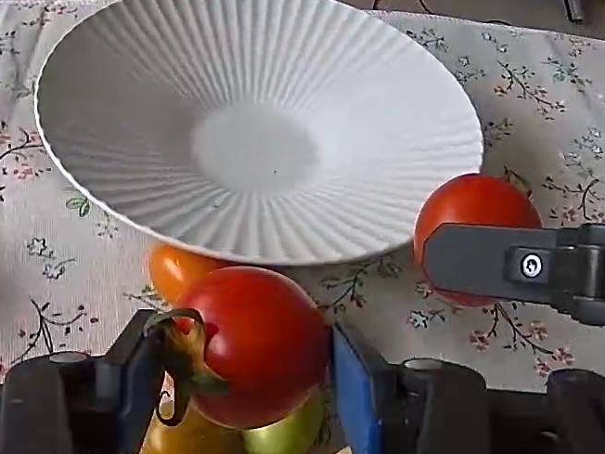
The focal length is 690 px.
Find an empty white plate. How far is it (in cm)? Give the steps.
Pixel: (99, 57)
Edge pixels: (34, 97), (483, 151)
Apparent span = √((483 − 34)² + (151 − 97)²) = 452 px
Physical span ≈ 20.6 cm
Distance from the camera = focal length × physical span / apparent span = 690 × 20.6 / 452 = 31.4 cm
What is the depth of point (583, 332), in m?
0.291
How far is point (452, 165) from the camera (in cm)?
30.4
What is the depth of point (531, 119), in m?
0.418
